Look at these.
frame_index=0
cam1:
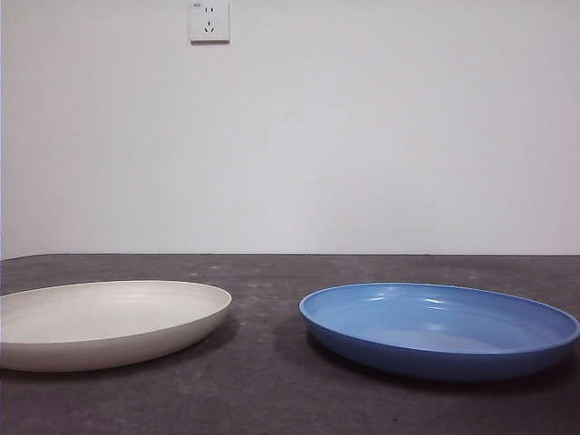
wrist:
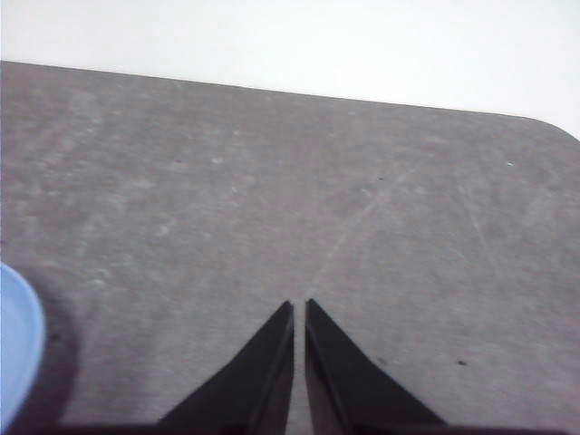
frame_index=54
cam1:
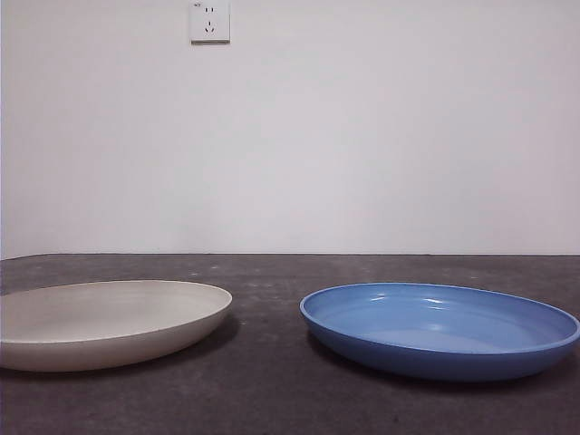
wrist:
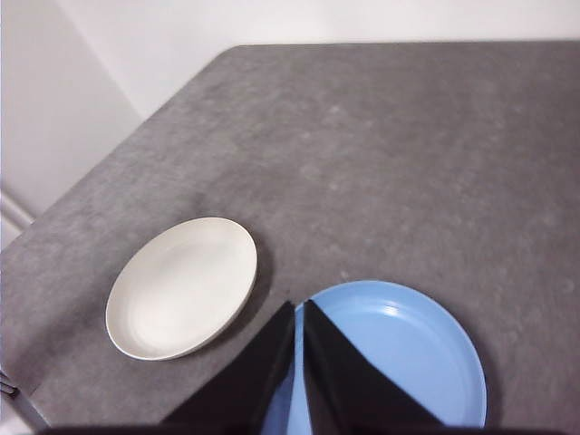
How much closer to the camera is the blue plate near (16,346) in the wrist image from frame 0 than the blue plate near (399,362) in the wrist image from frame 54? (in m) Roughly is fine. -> 0.14m
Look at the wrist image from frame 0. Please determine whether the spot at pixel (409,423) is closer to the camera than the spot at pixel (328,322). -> yes
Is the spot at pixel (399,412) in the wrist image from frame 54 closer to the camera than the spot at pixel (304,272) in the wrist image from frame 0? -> yes
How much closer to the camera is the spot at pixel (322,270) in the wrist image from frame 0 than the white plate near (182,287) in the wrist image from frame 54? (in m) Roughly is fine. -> 0.20m
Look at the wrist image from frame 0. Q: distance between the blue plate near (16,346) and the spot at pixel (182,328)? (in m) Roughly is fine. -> about 0.09m
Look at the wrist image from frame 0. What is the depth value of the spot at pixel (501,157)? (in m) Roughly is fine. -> about 0.56m
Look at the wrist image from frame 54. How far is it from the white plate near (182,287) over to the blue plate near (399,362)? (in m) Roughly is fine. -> about 0.28m
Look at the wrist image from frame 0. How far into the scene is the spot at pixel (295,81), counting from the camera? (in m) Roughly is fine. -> about 0.67m
